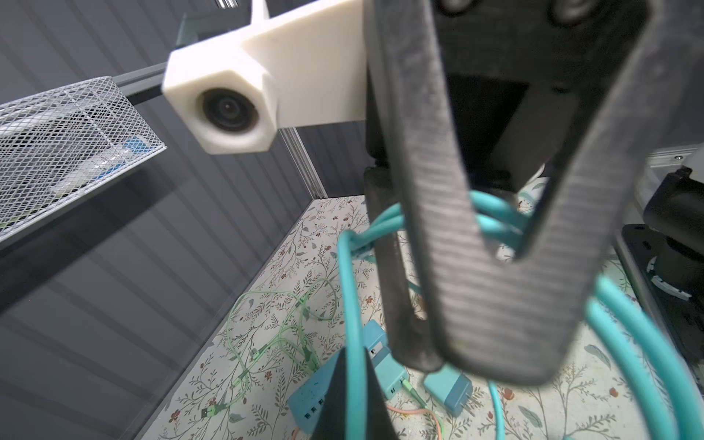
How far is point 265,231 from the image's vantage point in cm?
72.4

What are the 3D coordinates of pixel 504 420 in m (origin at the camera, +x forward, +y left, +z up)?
(0.280, -0.173, -0.214)

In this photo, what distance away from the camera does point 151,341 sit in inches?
18.95

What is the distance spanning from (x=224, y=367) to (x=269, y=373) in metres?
0.112

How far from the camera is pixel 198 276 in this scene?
1.842ft

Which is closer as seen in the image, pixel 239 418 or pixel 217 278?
pixel 239 418

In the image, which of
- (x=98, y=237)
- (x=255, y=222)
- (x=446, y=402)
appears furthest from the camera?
(x=255, y=222)

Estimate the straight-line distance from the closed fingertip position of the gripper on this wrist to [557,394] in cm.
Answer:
32.9

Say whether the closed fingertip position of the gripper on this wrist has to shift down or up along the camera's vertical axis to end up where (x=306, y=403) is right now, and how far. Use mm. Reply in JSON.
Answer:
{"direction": "down", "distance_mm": 174}

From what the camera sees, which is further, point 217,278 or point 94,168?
point 217,278

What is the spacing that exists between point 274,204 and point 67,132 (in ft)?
1.489

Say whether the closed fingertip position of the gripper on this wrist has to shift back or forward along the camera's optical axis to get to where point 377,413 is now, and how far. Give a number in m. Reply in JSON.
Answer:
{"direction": "back", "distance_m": 0.034}

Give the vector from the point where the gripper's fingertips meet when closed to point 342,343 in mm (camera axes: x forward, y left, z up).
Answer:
(329, 17, -149)

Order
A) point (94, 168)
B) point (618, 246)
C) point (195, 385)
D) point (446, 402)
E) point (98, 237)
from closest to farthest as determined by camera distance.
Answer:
point (446, 402) → point (94, 168) → point (618, 246) → point (98, 237) → point (195, 385)

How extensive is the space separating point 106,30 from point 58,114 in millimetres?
217

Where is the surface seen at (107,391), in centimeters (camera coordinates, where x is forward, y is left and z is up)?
(42.6, 42.3, -27.8)

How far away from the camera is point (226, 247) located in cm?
61.9

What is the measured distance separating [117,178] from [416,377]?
1.938 ft

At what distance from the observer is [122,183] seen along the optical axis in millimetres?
450

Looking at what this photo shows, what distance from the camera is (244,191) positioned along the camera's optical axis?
26.25 inches

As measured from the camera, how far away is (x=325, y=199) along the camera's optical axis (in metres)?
0.831

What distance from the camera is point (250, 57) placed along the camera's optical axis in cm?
8.0

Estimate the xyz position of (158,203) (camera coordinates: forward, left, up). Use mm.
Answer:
(496, 390, 30)

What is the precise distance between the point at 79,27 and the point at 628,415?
884mm

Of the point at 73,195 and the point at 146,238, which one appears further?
the point at 146,238

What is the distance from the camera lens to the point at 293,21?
7.1 cm

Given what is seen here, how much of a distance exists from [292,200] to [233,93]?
759 millimetres
